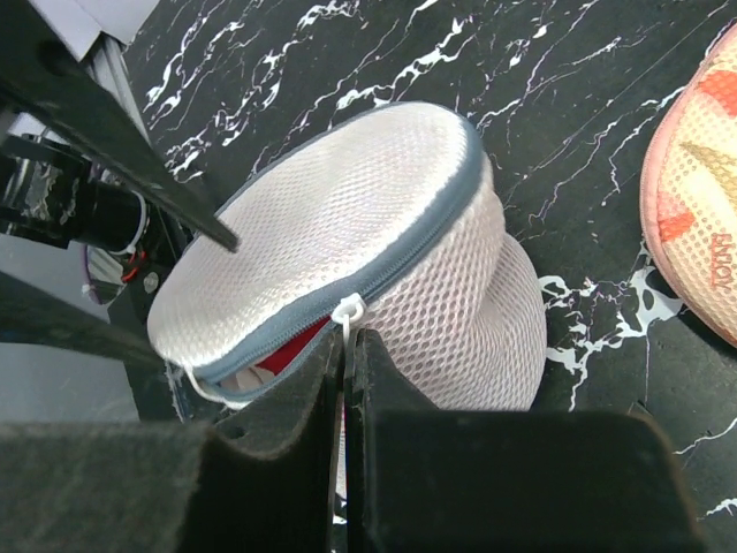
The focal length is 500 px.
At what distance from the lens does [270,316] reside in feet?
0.489

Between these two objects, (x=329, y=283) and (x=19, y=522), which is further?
(x=329, y=283)

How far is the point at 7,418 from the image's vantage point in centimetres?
57.8

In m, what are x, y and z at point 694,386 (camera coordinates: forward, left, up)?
(0.222, -0.148, -0.050)

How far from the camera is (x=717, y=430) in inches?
8.43

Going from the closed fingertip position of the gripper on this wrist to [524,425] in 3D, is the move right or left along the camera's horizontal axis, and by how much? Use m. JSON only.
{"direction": "right", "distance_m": 0.017}

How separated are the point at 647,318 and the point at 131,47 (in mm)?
635

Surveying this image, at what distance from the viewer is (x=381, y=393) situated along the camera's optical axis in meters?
0.092

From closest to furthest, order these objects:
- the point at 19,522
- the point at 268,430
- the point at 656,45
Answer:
the point at 19,522 → the point at 268,430 → the point at 656,45

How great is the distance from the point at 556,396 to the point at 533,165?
0.431 feet

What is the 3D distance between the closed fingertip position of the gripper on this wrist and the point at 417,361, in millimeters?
27

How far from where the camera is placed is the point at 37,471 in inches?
1.23

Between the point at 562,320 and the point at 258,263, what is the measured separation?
0.525ft

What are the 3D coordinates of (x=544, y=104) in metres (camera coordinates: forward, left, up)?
(0.294, -0.104, 0.102)

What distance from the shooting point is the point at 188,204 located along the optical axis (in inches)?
6.39

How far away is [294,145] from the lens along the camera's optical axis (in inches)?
15.97

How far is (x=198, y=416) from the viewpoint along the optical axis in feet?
1.298

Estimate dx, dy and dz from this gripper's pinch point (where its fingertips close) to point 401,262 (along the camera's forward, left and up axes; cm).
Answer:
(0.2, -1.6, 2.3)

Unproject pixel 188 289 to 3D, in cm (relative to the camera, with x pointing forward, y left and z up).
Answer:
(21.1, 7.6, -0.6)

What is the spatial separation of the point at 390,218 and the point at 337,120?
0.245 meters

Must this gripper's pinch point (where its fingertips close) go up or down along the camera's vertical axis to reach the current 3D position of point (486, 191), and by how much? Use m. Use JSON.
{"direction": "up", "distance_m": 0.048}

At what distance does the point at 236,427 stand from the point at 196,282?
0.487 feet

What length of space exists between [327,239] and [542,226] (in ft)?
0.480

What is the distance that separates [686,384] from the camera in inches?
8.82

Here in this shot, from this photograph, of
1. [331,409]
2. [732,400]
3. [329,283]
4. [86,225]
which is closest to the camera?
[331,409]

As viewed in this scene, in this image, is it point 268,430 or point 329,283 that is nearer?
point 268,430

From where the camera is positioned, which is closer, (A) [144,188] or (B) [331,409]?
(B) [331,409]
